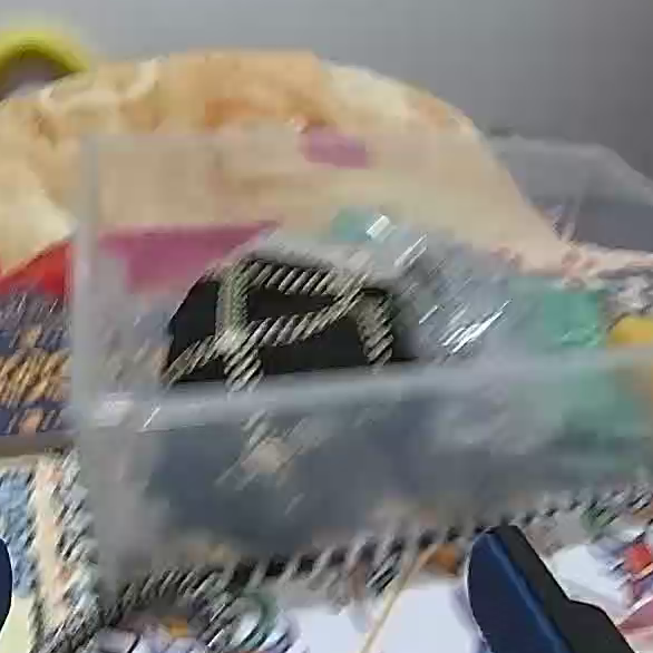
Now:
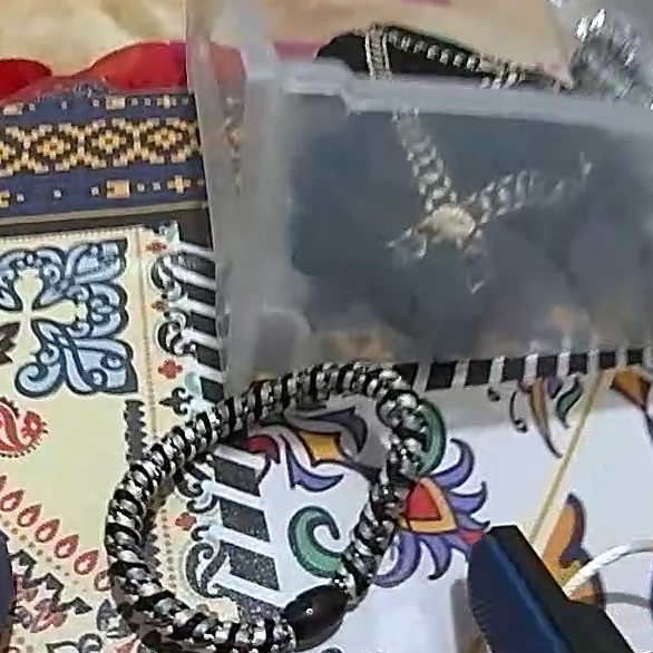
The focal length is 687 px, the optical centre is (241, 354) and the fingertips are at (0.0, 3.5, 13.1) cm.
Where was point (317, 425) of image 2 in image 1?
[175, 609]
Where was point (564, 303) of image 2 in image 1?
[393, 496]
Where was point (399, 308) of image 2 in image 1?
[233, 525]
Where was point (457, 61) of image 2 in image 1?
[307, 287]
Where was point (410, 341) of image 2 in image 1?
[250, 543]
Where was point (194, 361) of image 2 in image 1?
[81, 569]
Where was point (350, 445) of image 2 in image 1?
[199, 625]
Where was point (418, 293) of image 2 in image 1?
[246, 514]
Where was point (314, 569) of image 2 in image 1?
out of view
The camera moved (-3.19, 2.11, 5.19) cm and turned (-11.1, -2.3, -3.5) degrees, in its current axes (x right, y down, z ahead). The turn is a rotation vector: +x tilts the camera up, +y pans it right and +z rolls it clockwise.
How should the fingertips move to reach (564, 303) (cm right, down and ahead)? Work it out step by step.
Same point in image 1: (393, 496)
Lens distortion: too large to triangulate
Estimated depth ≈ 14.6 cm
Right of the camera ≈ 7.5 cm
Down from the camera ≈ -1.2 cm
Offset = (right, down, depth) - fingertips = (7.5, -1.2, 14.6) - (0.0, 3.5, 13.1) = (7.5, -4.7, 1.5) cm
Is that point where the fingertips would close? no
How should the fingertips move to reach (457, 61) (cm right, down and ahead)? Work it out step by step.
Same point in image 1: (307, 287)
Lens distortion: too large to triangulate
Estimated depth ≈ 20.7 cm
Right of the camera ≈ 7.2 cm
Down from the camera ≈ -9.8 cm
Offset = (right, down, depth) - fingertips = (7.2, -9.8, 20.7) - (0.0, 3.5, 13.1) = (7.2, -13.3, 7.6) cm
Is that point where the fingertips would close? no
